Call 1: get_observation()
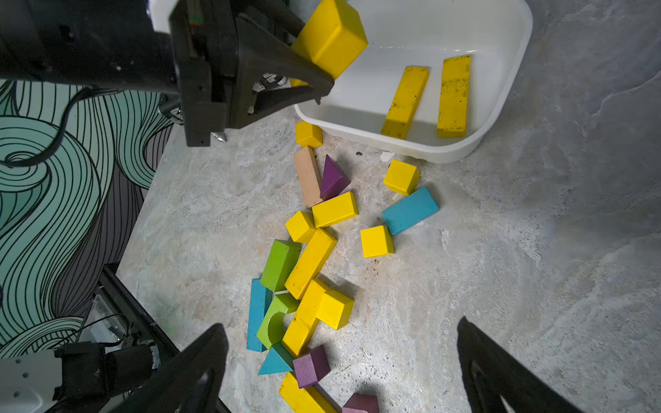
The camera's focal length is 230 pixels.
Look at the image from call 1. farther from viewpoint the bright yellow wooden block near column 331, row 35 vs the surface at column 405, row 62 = the surface at column 405, row 62
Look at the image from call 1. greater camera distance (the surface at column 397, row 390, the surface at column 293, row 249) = the surface at column 293, row 249
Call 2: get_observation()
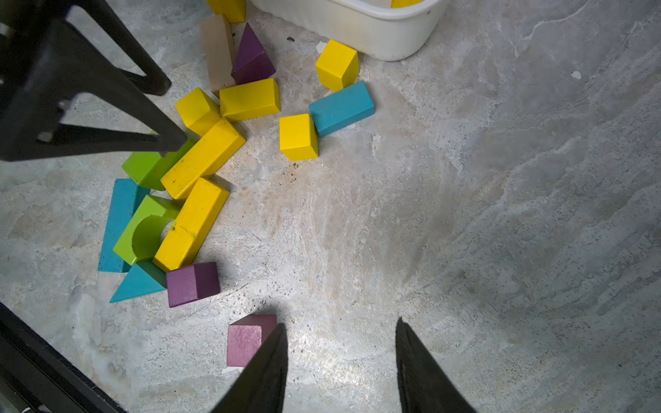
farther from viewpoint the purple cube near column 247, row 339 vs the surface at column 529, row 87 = the surface at column 529, row 87
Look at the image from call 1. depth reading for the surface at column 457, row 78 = 10.9 inches
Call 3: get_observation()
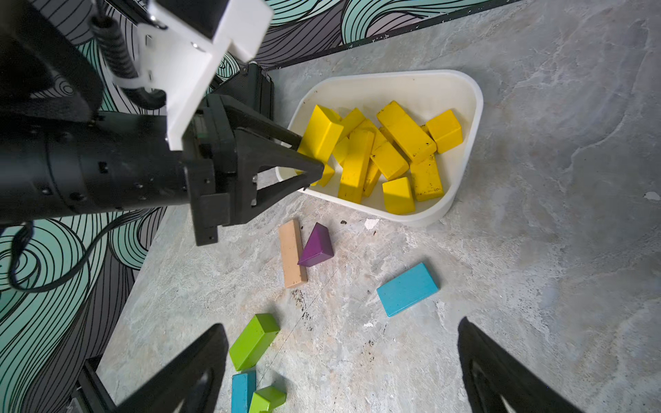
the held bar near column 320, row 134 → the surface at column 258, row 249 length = 10.2 inches
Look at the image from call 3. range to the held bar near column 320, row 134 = 7.6 inches
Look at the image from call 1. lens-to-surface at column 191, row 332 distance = 15.6 inches
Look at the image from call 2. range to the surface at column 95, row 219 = 10.2 inches
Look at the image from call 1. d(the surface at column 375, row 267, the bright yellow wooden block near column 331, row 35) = 9.0 inches
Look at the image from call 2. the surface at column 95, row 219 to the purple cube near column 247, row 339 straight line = 8.9 inches
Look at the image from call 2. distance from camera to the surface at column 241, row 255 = 9.2 inches
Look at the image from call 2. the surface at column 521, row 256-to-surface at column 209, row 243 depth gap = 1.3 inches
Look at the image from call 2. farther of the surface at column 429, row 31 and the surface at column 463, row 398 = the surface at column 429, row 31
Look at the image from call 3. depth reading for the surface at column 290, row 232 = 13.6 inches
